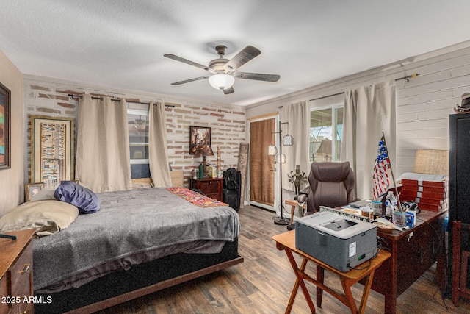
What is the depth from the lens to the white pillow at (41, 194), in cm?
228.5
